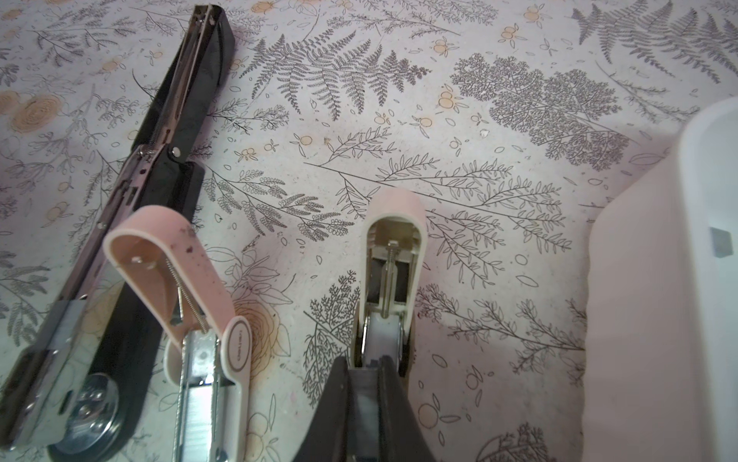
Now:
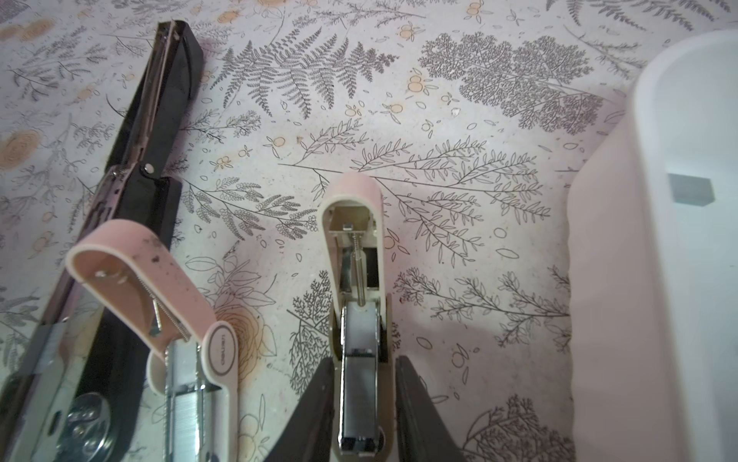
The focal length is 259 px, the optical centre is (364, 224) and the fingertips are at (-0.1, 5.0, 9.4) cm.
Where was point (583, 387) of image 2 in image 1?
[594, 422]
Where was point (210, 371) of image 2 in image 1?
[227, 366]
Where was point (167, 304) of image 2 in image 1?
[195, 295]
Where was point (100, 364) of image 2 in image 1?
[110, 344]
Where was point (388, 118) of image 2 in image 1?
[417, 131]
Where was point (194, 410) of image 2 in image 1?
[208, 405]
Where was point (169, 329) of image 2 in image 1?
[189, 319]
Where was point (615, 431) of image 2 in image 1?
out of view
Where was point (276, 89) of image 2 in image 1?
[307, 87]
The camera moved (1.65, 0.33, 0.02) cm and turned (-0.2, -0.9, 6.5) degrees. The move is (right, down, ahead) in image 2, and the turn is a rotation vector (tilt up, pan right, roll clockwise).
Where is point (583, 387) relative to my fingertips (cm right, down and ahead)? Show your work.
Match in image 1: (594, 422)
Lens distortion: small
Corrected for the turn = (594, 422) rotated by (0.2, 0.9, -6.5) degrees = (622, 396)
Disparity in x = 622 - 583 = 39 px
Pixels from centre = 622 - 364 = 258 px
Depth = (focal length × move right - pixels from centre × move ahead) / disparity = (259 × 1.65 - 258 × 0.02) / 39 = (427.35 - 5.16) / 39 = 422.19 / 39 = 10.8 cm
Right of the camera ≈ 9.2 cm
Down from the camera ≈ 6.4 cm
From the fingertips = (right, down, depth) - fingertips = (9.2, 6.4, 10.8) - (-0.1, 5.0, 9.4) = (9.3, 1.4, 1.4) cm
Would closing now pinch that exact spot? no
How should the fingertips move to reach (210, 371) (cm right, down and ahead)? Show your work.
Match in image 1: (227, 366)
Lens distortion: small
Corrected for the turn = (227, 366) rotated by (0.2, 0.9, -6.5) degrees = (249, 378)
Disparity in x = 249 - 210 = 39 px
Pixels from centre = 249 - 364 = -115 px
Depth = (focal length × move right - pixels from centre × move ahead) / disparity = (259 × 1.65 - (-115) × 0.02) / 39 = (427.35 - (-2.3)) / 39 = 429.65 / 39 = 11.0 cm
Right of the camera ≈ -6.6 cm
Down from the camera ≈ 5.9 cm
From the fingertips = (right, down, depth) - fingertips = (-6.6, 5.9, 11.0) - (-0.1, 5.0, 9.4) = (-6.5, 0.9, 1.6) cm
Would closing now pinch that exact spot? no
